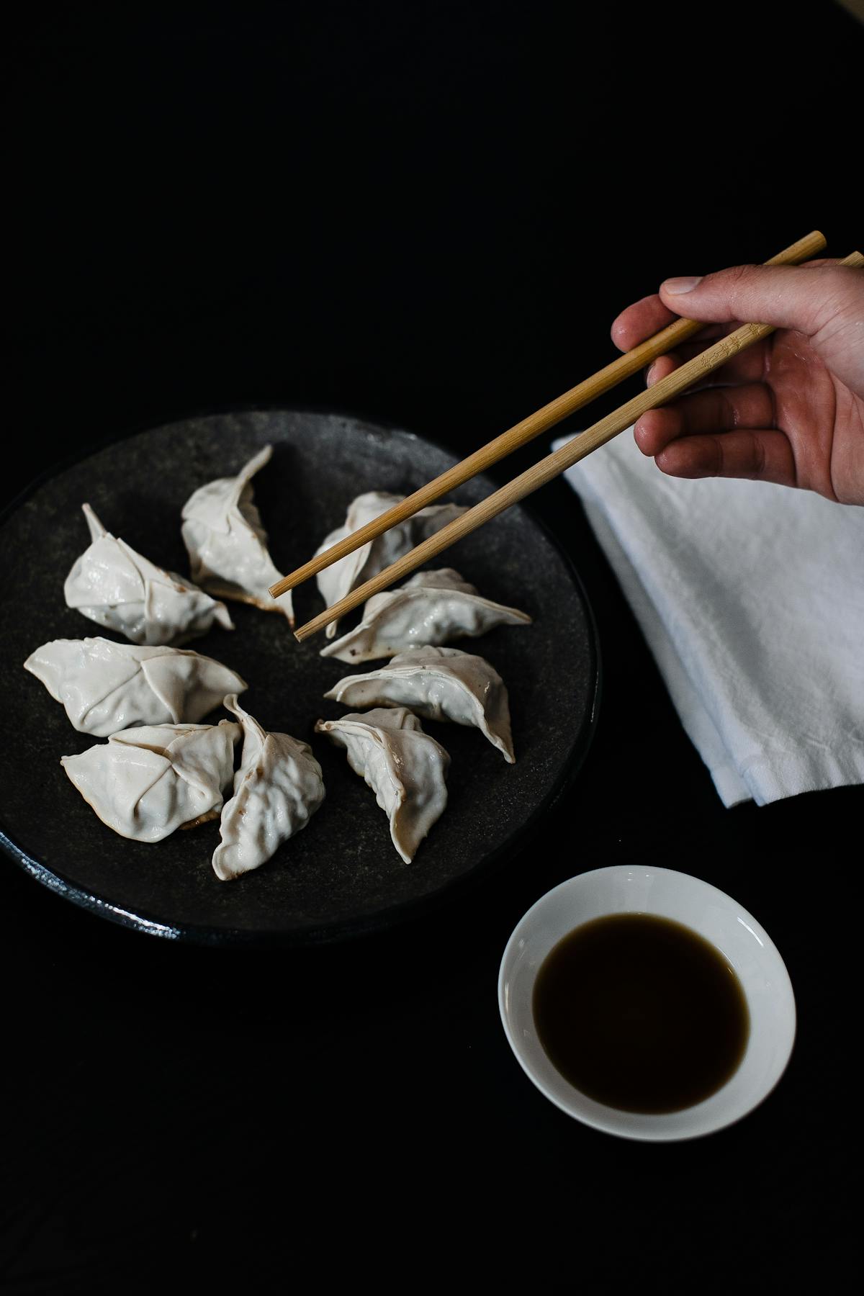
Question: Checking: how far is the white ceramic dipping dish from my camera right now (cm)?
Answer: 54.9 centimetres

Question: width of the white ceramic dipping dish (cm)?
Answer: 9.0 centimetres

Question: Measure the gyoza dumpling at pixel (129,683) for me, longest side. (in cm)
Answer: 7.5 centimetres

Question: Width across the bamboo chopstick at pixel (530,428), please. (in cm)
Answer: 0.7 centimetres

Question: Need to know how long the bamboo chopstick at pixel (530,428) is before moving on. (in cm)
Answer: 22.6 centimetres

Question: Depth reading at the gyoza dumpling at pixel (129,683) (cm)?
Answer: 60.9 centimetres

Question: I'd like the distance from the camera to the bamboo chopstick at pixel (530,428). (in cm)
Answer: 60.4 centimetres

